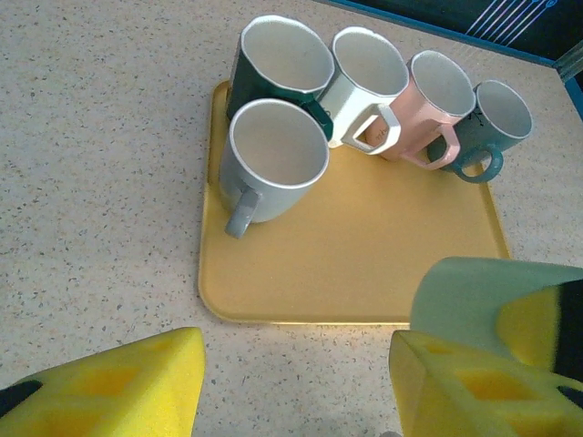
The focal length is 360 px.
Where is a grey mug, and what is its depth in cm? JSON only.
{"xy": [274, 164], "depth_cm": 28.6}
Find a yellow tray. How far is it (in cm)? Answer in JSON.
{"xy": [364, 256], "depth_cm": 37.9}
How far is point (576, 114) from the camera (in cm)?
68.2
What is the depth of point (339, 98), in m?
0.336
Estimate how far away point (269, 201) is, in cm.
27.8
